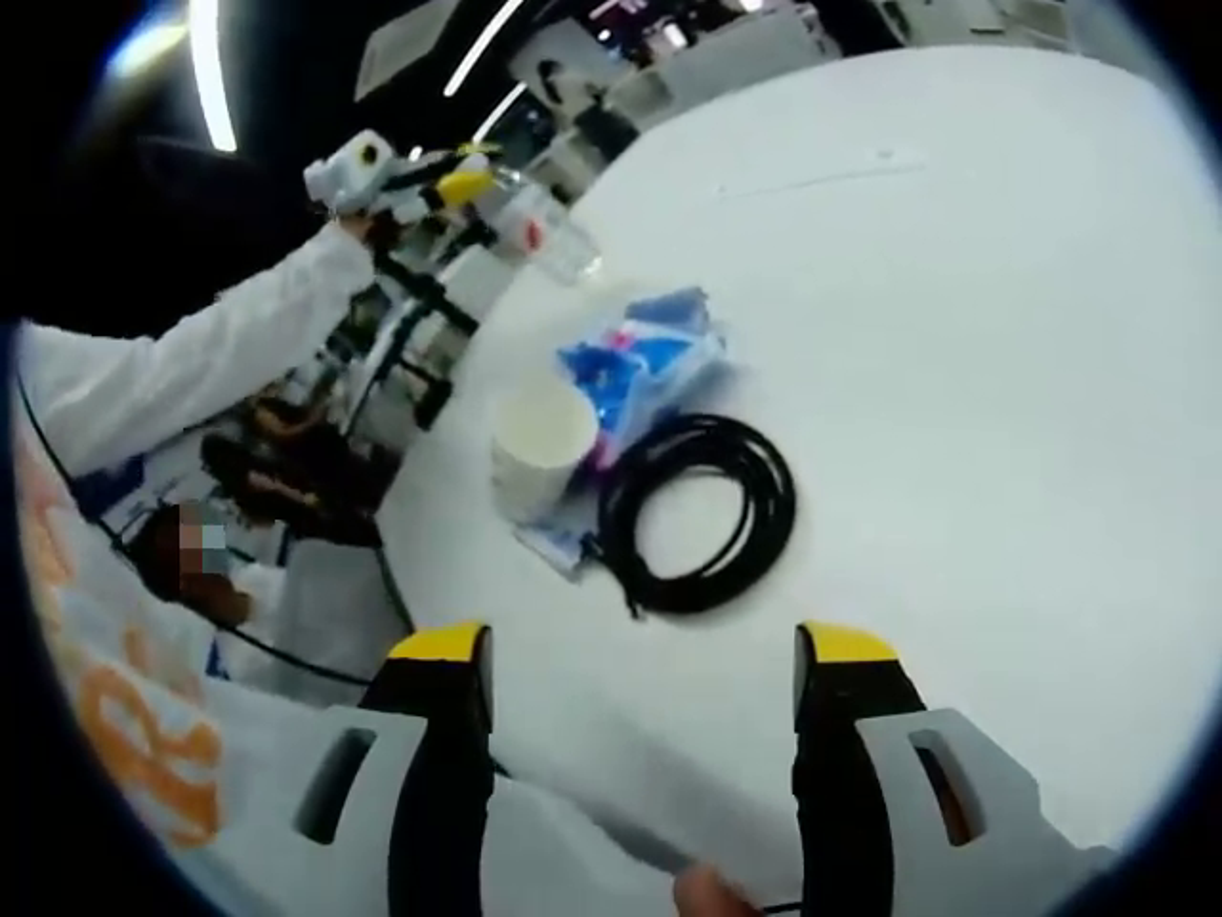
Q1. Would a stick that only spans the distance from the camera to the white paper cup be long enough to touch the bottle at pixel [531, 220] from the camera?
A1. no

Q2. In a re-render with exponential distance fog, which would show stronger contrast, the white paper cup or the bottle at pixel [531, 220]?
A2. the white paper cup

